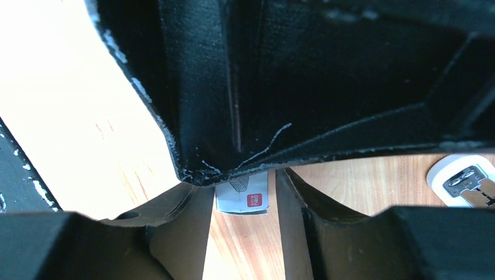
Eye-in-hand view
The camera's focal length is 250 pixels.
Operator: Give me the fingertip distance to the small white box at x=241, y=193.
Robot: 18 millimeters
